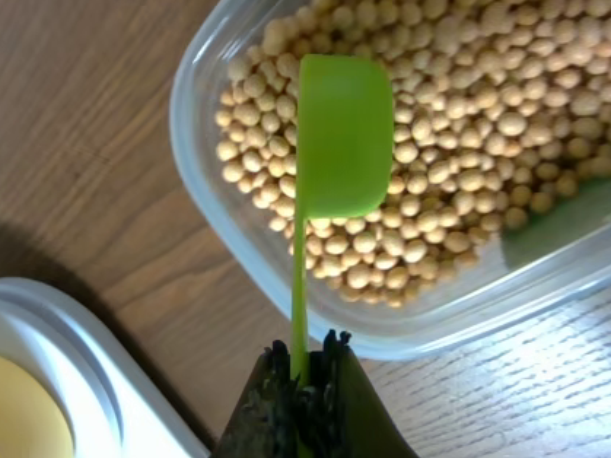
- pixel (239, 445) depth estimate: 64 millimeters.
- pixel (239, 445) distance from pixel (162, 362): 236 millimeters.
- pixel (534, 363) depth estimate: 208 millimeters.
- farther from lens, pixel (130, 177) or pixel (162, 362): Pixel (162, 362).
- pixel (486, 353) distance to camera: 214 millimeters.
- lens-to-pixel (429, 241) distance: 150 millimeters.
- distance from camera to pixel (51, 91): 242 millimeters.
